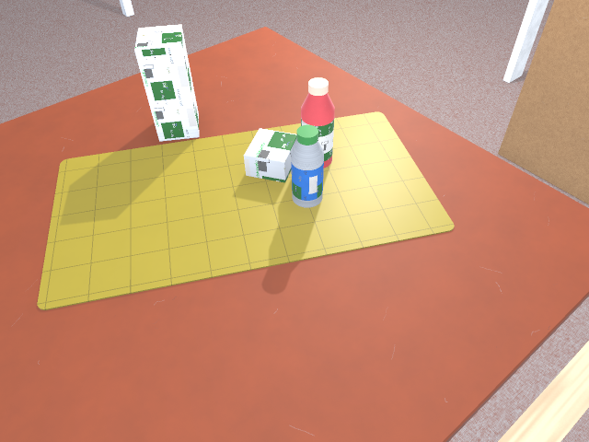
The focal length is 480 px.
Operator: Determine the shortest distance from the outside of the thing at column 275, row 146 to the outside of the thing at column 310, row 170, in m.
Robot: 0.024
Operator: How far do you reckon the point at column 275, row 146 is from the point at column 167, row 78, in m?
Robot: 0.209
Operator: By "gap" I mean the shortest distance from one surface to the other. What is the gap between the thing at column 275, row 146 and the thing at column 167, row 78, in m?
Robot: 0.121
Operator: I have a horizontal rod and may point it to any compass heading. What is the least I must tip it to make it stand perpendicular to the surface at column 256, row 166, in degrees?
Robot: 0
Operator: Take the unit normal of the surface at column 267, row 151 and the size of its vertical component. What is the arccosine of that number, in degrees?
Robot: 0
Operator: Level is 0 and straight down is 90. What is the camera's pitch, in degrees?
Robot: 47
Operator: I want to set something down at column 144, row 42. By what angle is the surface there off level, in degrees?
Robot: 0
